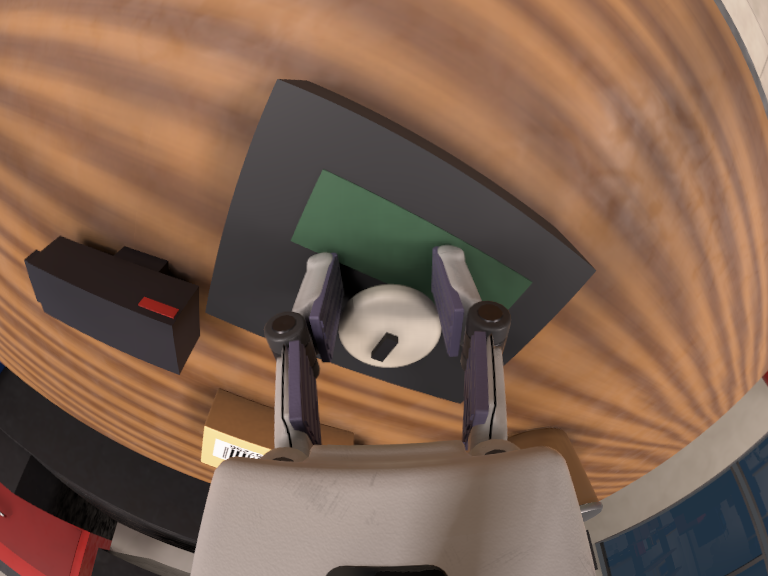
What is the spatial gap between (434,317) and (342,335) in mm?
42

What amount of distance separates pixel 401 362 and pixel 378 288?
0.141 ft

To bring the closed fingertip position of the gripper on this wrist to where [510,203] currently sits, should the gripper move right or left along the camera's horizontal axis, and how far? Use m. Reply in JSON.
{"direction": "right", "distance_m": 0.055}

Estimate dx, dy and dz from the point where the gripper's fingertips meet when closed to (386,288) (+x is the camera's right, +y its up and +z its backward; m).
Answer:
(0.000, 0.000, 0.002)

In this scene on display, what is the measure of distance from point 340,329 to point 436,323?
4.3 centimetres

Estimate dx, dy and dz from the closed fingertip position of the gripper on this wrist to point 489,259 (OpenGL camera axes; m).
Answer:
(0.049, 0.014, -0.009)

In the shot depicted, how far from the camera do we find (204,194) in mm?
179

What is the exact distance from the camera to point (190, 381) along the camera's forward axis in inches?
11.54

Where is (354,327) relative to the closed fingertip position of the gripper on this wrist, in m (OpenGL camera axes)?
(-0.014, -0.017, -0.005)

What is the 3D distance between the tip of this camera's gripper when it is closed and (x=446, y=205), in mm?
44

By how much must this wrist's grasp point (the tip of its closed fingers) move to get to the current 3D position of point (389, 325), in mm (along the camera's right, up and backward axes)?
(1, -16, -4)

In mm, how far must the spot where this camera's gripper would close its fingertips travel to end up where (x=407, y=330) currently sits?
21

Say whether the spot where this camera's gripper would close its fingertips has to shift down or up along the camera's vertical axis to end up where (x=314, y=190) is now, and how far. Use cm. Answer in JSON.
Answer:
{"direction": "up", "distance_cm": 4.1}

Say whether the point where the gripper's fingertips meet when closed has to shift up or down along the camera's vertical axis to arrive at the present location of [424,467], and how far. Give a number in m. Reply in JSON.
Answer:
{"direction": "down", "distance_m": 0.031}

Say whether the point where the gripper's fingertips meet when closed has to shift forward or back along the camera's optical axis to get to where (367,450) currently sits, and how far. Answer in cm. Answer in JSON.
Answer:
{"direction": "back", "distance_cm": 7.8}

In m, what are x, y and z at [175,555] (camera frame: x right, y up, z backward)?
(-1.819, -2.333, -1.665)

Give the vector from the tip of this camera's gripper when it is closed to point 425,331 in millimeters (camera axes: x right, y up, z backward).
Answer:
(17, -19, -7)

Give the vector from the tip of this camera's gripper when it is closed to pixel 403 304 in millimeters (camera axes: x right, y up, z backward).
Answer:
(7, -6, 3)

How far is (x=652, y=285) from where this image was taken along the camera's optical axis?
0.738 ft

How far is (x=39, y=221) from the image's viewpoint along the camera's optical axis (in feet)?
0.57
